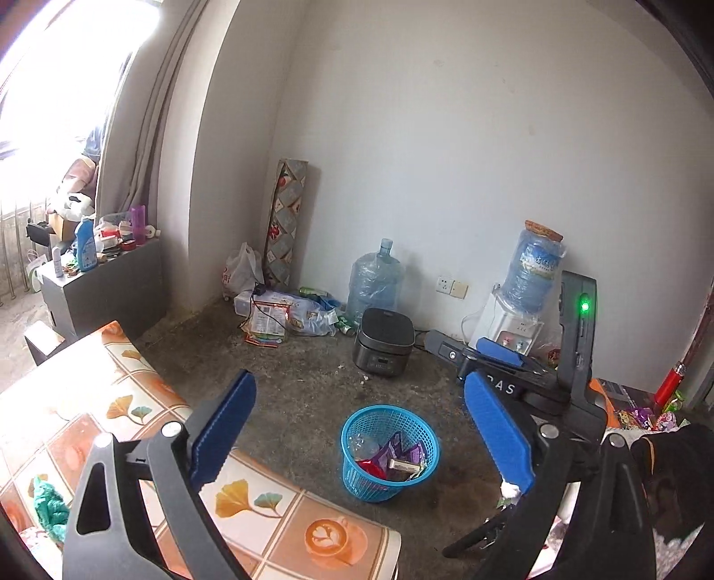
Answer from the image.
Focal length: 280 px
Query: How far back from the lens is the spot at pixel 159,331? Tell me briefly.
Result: Somewhere near 3.3ft.
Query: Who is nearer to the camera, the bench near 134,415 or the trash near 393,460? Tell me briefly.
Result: The bench is nearer the lens.
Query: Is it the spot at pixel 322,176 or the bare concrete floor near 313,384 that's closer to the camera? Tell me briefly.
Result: The closer one is the bare concrete floor near 313,384.
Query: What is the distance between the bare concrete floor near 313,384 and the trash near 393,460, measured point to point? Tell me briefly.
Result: 1.6ft or so.
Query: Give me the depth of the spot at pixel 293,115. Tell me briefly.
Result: 4.2ft from the camera.
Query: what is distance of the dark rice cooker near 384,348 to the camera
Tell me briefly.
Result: Approximately 3.4ft.
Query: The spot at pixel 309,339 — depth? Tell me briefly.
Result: 4.1ft or so.
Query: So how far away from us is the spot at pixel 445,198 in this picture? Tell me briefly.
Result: 4.2ft or so.
